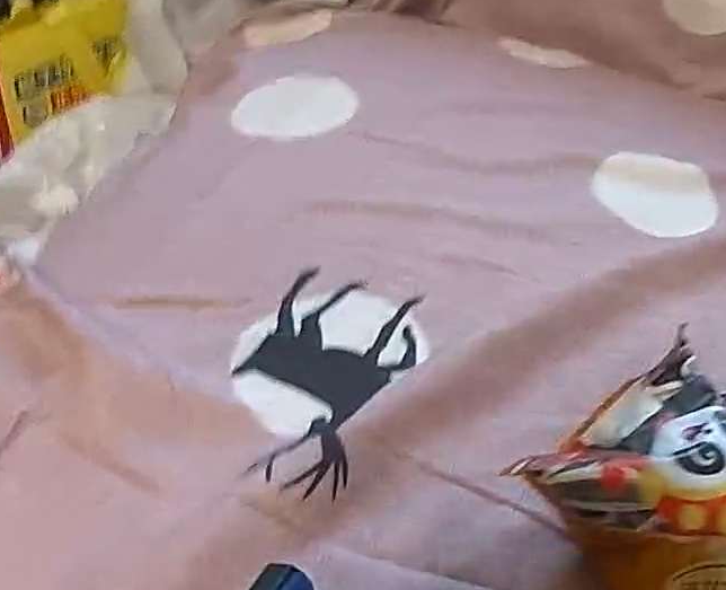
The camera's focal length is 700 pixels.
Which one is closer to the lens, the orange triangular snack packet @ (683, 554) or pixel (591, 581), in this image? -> The orange triangular snack packet @ (683, 554)
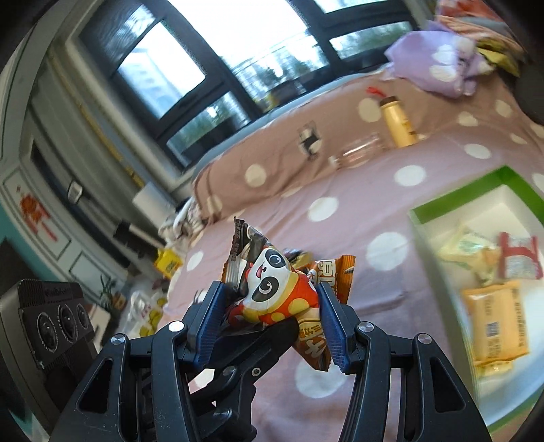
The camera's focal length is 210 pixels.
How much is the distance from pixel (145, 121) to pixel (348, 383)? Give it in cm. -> 161.5 centimetres
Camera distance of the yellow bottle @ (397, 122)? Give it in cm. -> 40.8 centimetres
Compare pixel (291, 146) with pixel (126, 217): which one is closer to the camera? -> Pixel (291, 146)
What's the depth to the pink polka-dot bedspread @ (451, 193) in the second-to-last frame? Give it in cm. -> 32.5 centimetres
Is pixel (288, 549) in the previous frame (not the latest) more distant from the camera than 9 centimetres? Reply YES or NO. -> YES
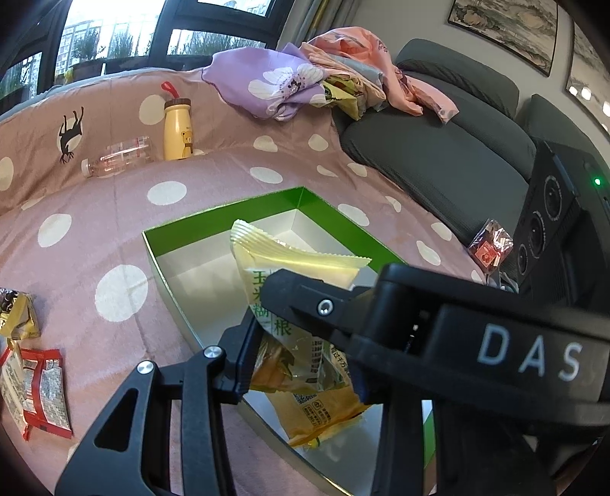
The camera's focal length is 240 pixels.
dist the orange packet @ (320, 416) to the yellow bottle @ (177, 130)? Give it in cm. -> 52.2 centimetres
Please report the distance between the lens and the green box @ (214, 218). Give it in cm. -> 21.7 centimetres
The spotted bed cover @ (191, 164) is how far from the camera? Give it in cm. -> 40.2 centimetres
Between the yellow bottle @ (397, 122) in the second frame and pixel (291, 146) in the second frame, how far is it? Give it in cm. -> 31.2 centimetres
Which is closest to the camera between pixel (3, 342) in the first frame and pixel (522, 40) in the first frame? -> Pixel (3, 342) in the first frame
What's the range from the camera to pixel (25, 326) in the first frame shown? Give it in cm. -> 25.4 centimetres
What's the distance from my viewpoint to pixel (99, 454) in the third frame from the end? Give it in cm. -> 21.5 centimetres
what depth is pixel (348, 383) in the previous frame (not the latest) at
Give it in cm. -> 18.2 centimetres
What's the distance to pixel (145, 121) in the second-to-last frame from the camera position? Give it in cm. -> 109.7 centimetres
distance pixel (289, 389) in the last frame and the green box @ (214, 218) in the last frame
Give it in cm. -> 17.4 centimetres
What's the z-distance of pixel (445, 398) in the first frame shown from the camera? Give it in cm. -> 23.3 centimetres
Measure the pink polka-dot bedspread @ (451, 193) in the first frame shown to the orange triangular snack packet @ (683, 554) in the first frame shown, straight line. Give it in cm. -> 20.8 centimetres
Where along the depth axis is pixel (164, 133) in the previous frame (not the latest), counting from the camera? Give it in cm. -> 117.0 centimetres
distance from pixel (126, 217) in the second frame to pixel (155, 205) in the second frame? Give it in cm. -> 43.9 centimetres
